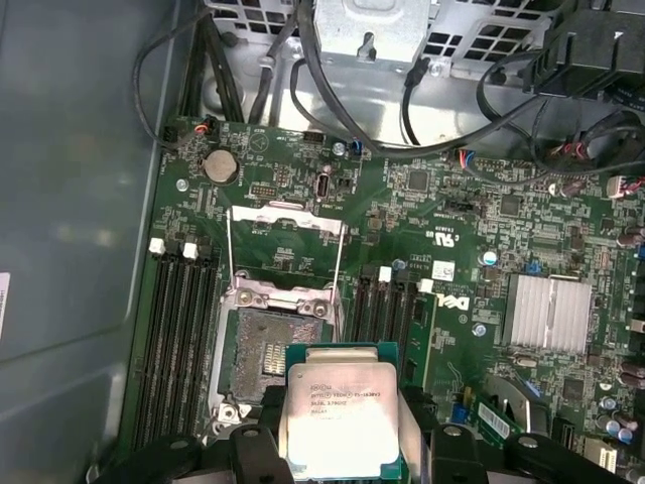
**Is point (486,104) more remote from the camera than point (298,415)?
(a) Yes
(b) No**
a

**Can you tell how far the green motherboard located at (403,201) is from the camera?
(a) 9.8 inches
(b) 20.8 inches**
a

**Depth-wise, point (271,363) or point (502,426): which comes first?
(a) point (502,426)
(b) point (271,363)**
a

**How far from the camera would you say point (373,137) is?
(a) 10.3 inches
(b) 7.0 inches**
a

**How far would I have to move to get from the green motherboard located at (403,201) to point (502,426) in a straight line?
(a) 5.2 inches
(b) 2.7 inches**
a

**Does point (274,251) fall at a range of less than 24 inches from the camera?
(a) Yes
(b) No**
a

